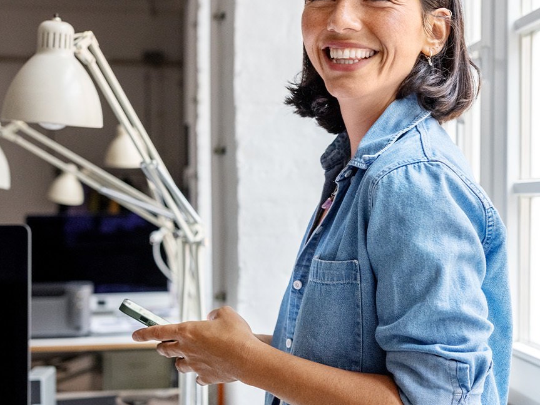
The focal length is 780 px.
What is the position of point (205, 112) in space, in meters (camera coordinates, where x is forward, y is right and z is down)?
(3.67, -0.30, -0.42)

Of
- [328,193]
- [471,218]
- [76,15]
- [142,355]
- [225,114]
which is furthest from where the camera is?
[76,15]

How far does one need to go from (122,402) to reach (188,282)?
769 mm

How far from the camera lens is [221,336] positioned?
87cm

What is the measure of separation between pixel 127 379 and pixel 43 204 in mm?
4460

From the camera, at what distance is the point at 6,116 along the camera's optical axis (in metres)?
1.39

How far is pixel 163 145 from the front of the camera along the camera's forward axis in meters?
7.53

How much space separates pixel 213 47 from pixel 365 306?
1.82 meters

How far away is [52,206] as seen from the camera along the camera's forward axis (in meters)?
7.43

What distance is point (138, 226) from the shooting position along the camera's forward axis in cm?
368

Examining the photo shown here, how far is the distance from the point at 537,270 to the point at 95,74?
909 mm

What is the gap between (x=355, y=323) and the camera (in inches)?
32.5

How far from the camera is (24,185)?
735cm

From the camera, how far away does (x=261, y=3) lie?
198 cm

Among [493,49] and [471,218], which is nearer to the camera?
[471,218]

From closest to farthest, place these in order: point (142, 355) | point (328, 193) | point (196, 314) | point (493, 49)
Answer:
1. point (328, 193)
2. point (493, 49)
3. point (196, 314)
4. point (142, 355)

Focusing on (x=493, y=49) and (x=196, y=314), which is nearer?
(x=493, y=49)

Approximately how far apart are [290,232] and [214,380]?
1102 millimetres

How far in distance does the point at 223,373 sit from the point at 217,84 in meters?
1.64

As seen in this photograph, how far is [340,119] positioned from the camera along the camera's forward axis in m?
1.20

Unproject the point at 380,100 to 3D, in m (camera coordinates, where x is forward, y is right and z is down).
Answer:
(0.97, 0.14, -0.13)

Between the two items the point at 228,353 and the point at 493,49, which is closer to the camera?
the point at 228,353

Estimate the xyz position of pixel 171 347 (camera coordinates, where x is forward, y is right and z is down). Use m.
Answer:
(0.92, -0.11, 0.17)
